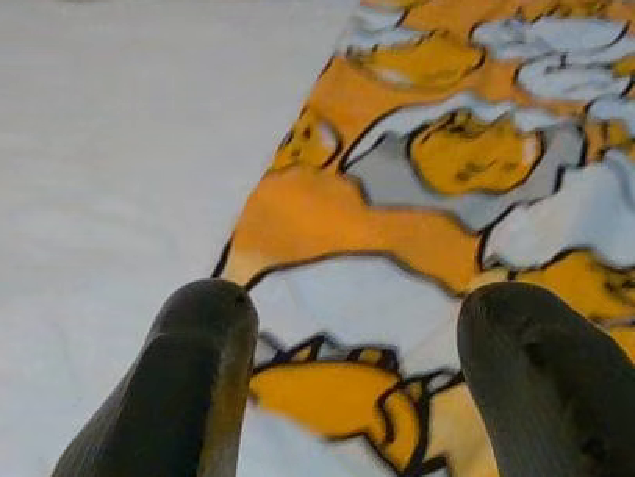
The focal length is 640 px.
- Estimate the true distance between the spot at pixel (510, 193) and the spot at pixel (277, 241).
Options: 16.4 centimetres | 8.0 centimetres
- 16.4 centimetres
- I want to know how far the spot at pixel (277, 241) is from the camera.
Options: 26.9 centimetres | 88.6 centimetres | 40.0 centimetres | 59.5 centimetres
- 40.0 centimetres
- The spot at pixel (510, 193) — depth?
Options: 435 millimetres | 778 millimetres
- 435 millimetres
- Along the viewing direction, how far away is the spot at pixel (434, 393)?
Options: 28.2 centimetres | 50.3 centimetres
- 28.2 centimetres
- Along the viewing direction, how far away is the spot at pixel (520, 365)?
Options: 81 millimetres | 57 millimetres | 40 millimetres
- 81 millimetres
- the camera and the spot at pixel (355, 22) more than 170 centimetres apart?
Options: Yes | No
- No
